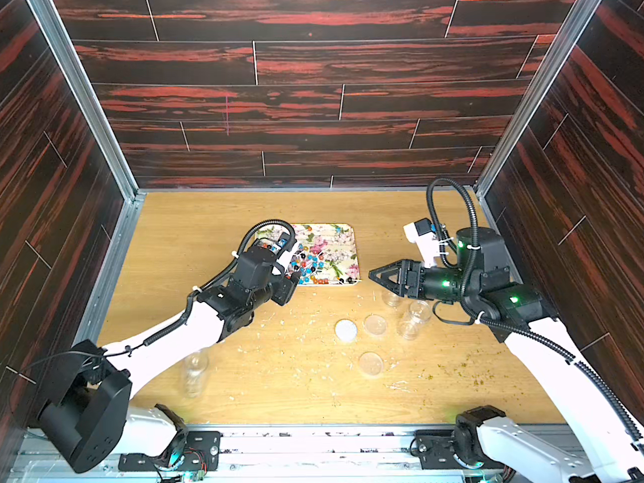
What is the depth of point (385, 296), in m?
0.977
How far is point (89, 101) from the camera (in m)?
0.963
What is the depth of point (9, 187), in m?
0.727
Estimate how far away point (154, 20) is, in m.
0.828
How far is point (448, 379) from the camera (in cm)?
84.5
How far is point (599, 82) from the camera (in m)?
0.778
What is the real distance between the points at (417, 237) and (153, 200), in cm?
87.5
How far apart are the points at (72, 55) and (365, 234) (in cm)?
90.3
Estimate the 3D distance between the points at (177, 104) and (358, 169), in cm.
57.7
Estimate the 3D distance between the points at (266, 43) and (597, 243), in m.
0.858
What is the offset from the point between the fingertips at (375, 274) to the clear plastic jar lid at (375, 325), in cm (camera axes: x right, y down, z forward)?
4.8, 15.7, 20.3
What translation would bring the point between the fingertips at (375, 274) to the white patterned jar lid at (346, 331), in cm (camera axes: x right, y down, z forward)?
-2.8, 16.7, 18.4
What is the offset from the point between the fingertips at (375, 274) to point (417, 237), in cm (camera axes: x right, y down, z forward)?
6.3, -7.4, -5.8
